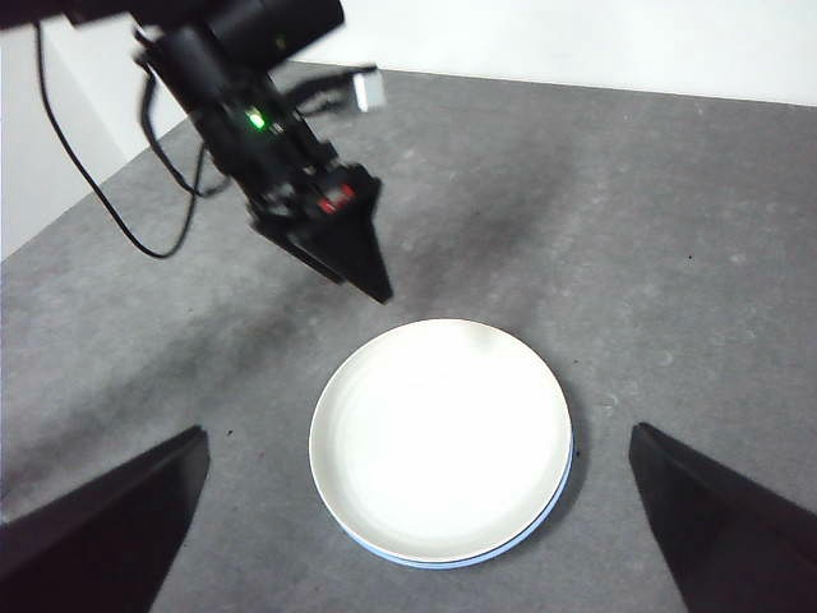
to get centred horizontally in the frame, the green light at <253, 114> needs to go right.
Horizontal move in the image needed to bring the white plate at <441, 439> to the green light: left.
Pushing the white plate at <441, 439> to the green light moves it, in depth from the camera, closer
In this shot, the vertical image direction of the green light with respect to the white plate at <441, 439> is up.
